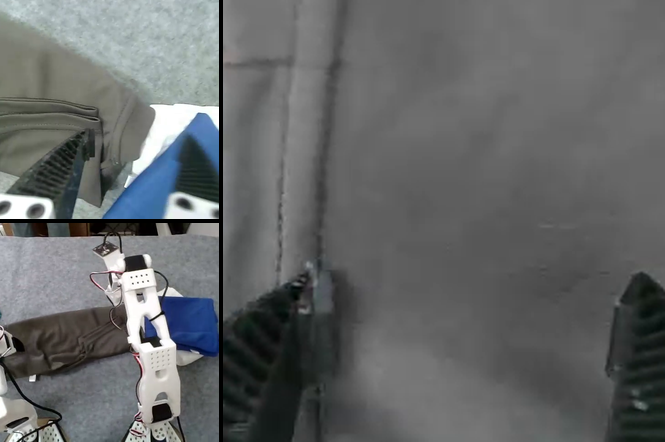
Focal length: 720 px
Prompt: Is the spot at [528, 194] less than 60 mm from the camera? (yes/no)
Response: No

Prompt: Is the spot at [653, 100] less than 200 mm from the camera? (yes/no)
Response: Yes

Prompt: Is the spot at [282, 407] less than 60 mm from the camera? (yes/no)
Response: No

Prompt: Is the olive shirt at [556, 40] less than 65 mm from the camera? (yes/no)
Response: No

